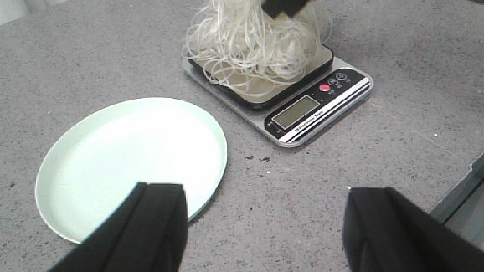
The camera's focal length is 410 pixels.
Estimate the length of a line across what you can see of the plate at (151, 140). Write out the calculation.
Real size ~ 18.0 cm
Opposite edges: (36, 185), (226, 146)
Size in pixels = sqrt((226 - 36)**2 + (185 - 146)**2) = 194 px
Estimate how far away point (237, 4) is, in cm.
43.9
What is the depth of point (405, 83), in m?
0.499
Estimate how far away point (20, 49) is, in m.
0.595
